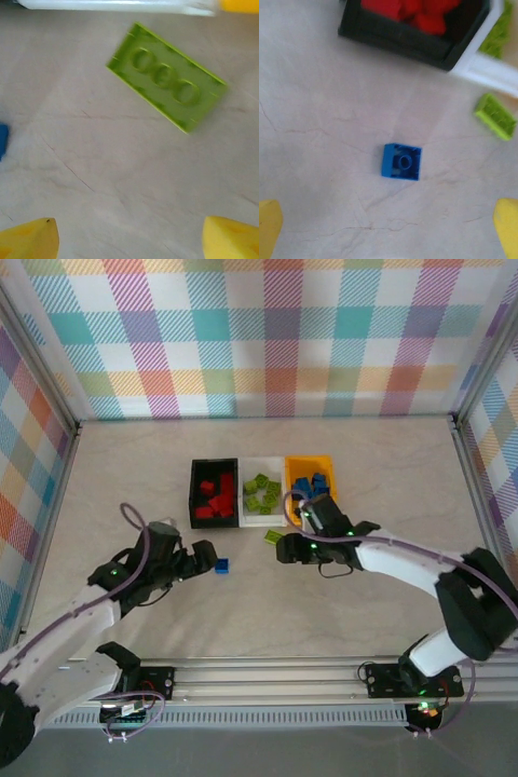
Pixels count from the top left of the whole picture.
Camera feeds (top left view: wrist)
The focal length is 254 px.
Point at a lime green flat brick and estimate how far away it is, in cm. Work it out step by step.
Position in the image: (167, 77)
Edges: (149, 102), (183, 53)
Size in the image = √((183 - 149)² + (102 - 53)²) = 60 px
Physical size ≈ 3.1 cm
Distance from the camera = focal length · physical size / size in the image = 254 · 3.1 / 60 = 13.1 cm
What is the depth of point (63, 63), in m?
0.183
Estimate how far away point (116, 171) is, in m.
0.165
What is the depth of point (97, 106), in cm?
17.1
